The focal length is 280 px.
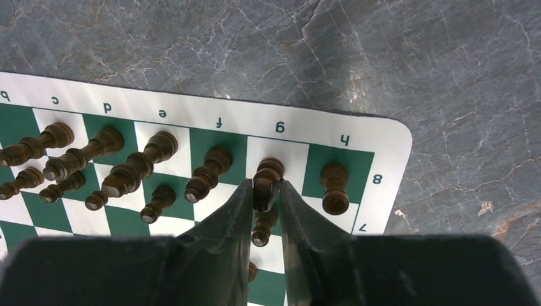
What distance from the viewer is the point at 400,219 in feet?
0.574

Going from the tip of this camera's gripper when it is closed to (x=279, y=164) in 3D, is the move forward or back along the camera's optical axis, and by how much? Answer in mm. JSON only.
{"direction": "forward", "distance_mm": 19}

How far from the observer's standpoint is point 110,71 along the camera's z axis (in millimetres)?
164

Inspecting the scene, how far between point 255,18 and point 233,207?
0.315ft

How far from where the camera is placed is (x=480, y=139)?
14.6 centimetres

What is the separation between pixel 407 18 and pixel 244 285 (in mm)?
138

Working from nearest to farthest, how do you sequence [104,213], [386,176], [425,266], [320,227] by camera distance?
[425,266], [320,227], [386,176], [104,213]

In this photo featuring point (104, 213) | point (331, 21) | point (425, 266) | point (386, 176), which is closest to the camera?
point (425, 266)

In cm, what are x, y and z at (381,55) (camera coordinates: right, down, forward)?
(5.6, -4.9, 13.7)

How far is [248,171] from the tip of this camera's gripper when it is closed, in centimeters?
3.0

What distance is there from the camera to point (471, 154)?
0.150m

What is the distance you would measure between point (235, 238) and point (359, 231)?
4.98 inches

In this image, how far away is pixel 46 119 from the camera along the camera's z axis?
185mm

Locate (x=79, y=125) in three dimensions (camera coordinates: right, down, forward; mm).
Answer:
(-128, -19, 183)

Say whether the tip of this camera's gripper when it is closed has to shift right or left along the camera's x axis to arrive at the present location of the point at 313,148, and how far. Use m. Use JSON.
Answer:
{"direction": "right", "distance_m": 0.028}

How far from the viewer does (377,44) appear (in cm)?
13.5

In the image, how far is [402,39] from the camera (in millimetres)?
132

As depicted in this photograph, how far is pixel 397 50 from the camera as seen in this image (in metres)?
0.134

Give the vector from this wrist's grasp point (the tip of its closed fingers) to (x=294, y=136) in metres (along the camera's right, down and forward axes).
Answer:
(0.017, -0.028, 0.012)

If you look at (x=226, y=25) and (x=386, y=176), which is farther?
(x=386, y=176)

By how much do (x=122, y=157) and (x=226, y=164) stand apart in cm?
7.8

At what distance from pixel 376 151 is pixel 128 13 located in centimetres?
15.7

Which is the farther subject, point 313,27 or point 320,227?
point 313,27

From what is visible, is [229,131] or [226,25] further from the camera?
[229,131]

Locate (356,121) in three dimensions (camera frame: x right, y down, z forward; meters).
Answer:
(0.047, -0.018, 0.150)

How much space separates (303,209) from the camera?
0.326 ft

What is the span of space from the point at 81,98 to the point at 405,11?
191 millimetres
